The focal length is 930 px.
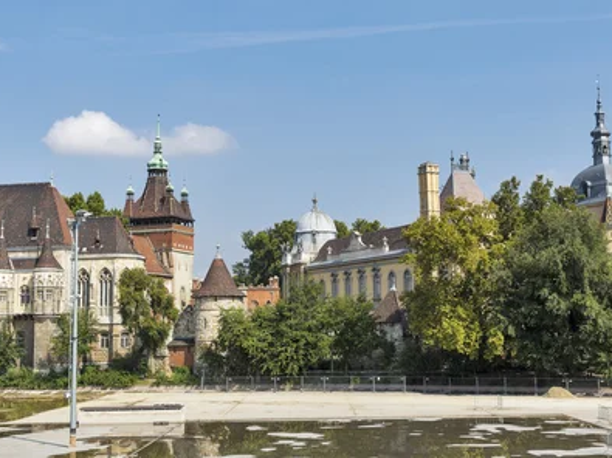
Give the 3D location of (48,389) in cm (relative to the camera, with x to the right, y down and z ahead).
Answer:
(-1990, 1241, 7167)

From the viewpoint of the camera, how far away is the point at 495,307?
57010 mm

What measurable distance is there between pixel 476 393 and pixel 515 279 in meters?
7.43

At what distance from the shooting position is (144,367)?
75.0 m

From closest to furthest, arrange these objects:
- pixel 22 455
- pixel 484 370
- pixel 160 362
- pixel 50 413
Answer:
pixel 22 455 → pixel 50 413 → pixel 484 370 → pixel 160 362

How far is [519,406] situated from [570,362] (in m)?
8.63

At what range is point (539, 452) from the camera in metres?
30.7

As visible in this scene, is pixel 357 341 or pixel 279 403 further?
pixel 357 341

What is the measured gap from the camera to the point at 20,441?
1401 inches

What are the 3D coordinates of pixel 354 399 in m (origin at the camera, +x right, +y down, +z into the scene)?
(2.79, 9.94, 53.78)

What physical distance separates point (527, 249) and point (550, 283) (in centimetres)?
354

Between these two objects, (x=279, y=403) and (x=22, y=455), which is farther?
(x=279, y=403)

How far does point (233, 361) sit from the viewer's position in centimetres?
6831

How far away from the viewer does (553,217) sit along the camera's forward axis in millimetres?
58732

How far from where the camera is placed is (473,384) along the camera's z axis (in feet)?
192

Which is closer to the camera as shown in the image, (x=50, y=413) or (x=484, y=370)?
(x=50, y=413)

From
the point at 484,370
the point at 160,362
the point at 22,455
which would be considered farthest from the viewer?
the point at 160,362

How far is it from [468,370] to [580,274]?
10.4 metres

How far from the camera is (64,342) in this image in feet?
241

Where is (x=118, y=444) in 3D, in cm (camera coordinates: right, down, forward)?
(-699, 806, 3453)

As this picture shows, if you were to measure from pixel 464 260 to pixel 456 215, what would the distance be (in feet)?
10.3

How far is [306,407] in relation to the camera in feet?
162

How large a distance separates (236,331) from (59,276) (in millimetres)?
20276
